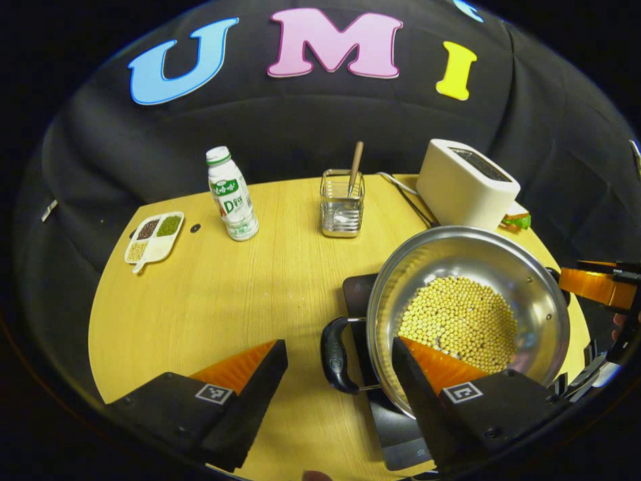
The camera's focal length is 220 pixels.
[request] Check the photo: how much farther is the small divided dish at (154, 234) than the drink bottle at (232, 195)? Answer in a sentence.
[reply] The distance from the camera to the small divided dish at (154, 234) minus the distance to the drink bottle at (232, 195) comes out to 7.5 cm.
[request] Check the photo: how much farther is point (180, 237) than the steel pot at (458, 257)? Answer in a sentence.
[reply] The distance from the camera to point (180, 237) minus the distance to the steel pot at (458, 257) comes out to 18.0 cm.
[request] Check the photo: how much farther is point (356, 302) than point (232, 374)? Answer in a sentence.
[reply] The distance from the camera to point (356, 302) minus the distance to point (232, 374) comes out to 16.1 cm.
